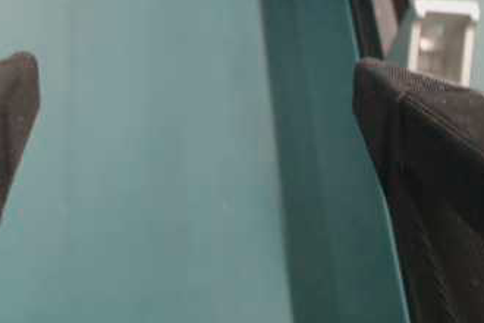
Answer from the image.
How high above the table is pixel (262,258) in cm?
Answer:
~0.0cm
